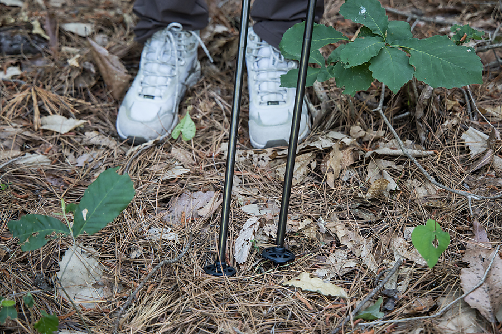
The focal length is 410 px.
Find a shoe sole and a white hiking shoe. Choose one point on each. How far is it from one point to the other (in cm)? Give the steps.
Shoe sole: at (187, 84), depth ~ 76.2 cm
White hiking shoe: at (160, 84), depth ~ 71.3 cm
Difference across the image ~ 4.1 cm
Depth difference = 76.2 - 71.3 = 4.9 cm
Distance = sqrt(difference across the image**2 + depth difference**2) = sqrt(4.1**2 + 4.9**2) = 6.4 cm
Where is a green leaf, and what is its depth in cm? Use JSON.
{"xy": [443, 62], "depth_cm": 50.9}
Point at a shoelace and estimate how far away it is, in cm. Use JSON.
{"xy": [175, 53], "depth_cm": 72.0}
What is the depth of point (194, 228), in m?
0.555
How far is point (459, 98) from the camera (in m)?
0.645
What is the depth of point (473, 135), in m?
0.601
